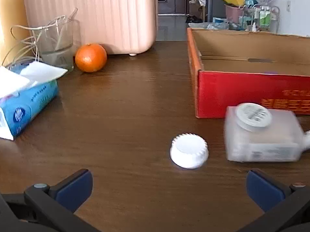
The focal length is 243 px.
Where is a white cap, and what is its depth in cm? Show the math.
Pixel: (189, 151)
Endpoints: (169, 151), (208, 151)
Size in pixels = 208 - 169 = 39 px
Physical size ≈ 4.2 cm
Distance = focal length × physical size / size in pixels = 243 × 4.2 / 39 = 26.2 cm
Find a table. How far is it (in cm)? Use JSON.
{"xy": [123, 103], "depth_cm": 36.7}
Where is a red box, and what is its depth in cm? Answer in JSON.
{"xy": [285, 93], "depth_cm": 30.2}
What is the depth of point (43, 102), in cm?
35.1
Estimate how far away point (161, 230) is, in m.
0.192
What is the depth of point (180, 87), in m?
0.405
